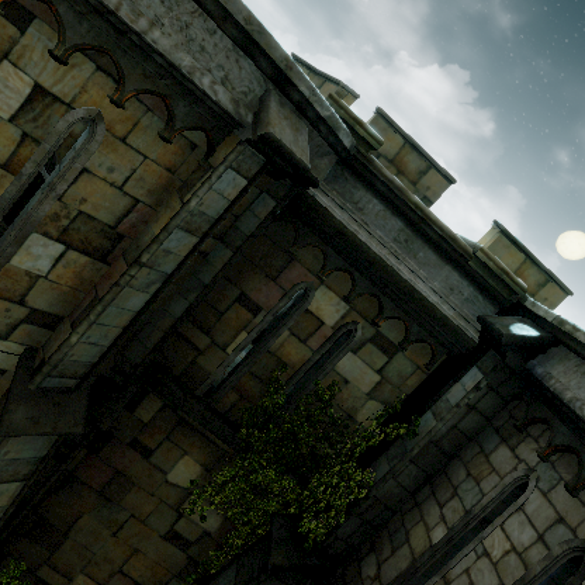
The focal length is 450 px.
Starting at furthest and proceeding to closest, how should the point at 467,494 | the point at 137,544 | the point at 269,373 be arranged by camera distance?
the point at 137,544 > the point at 269,373 > the point at 467,494

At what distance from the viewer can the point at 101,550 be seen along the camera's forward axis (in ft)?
25.6

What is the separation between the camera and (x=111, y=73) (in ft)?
13.1

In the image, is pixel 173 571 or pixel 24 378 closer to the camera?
pixel 24 378

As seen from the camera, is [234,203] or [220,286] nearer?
[234,203]

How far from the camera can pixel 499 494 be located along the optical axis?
18.4 ft

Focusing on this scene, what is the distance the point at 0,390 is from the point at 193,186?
11.3 ft

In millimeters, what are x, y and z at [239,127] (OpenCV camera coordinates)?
(-565, -1790, 4667)

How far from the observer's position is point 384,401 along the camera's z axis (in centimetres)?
742

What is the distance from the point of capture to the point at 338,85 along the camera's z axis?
9767 mm

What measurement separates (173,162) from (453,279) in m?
4.33

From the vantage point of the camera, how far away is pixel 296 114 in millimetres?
4894

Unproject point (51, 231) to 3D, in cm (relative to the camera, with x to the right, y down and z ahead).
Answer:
(-252, -66, 467)

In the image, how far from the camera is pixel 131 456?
7464mm

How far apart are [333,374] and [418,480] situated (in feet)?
6.03

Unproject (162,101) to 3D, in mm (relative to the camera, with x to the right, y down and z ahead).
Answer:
(-1301, -1918, 4318)

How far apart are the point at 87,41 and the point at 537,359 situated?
6.35 meters

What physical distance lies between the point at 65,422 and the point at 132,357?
1.19 m

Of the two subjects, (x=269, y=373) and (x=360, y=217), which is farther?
(x=269, y=373)

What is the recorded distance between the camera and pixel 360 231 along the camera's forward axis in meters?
6.35

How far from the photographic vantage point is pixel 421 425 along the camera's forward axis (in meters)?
6.76

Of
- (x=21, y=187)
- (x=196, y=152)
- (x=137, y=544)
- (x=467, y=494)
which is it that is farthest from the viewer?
(x=137, y=544)

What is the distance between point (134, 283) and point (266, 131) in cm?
235
